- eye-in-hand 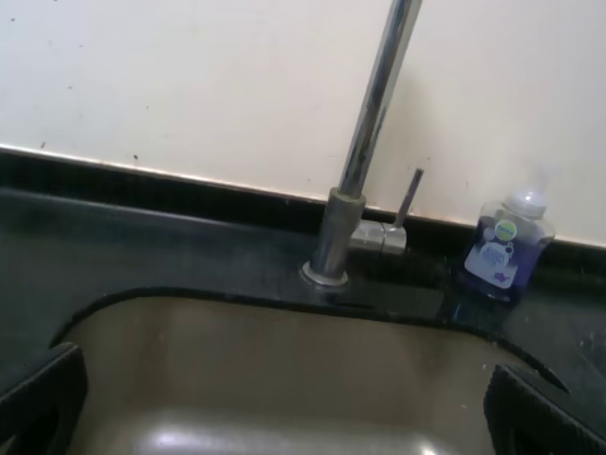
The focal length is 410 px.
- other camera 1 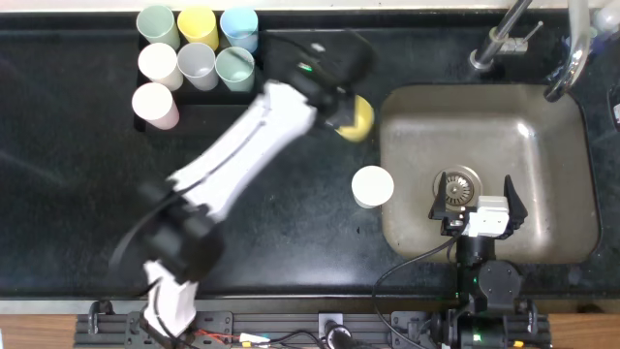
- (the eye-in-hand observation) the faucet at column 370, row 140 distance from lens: 36.8 centimetres
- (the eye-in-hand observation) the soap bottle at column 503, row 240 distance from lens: 44.3 centimetres
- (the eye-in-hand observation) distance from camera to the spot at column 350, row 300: 39.8 centimetres
